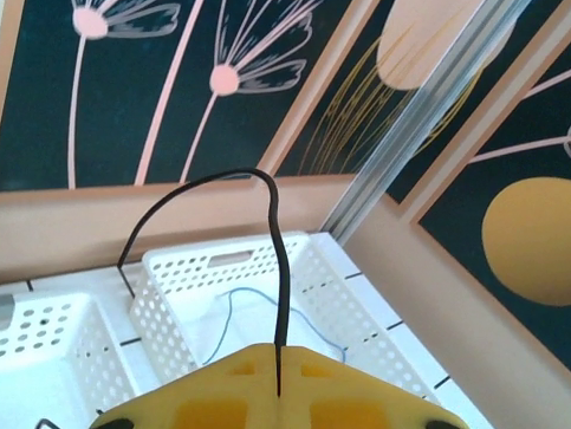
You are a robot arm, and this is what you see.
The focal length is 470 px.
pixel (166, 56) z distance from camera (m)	0.391
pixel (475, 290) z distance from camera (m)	0.723
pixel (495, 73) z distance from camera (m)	0.668
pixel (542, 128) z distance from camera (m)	0.638
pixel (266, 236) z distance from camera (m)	0.586
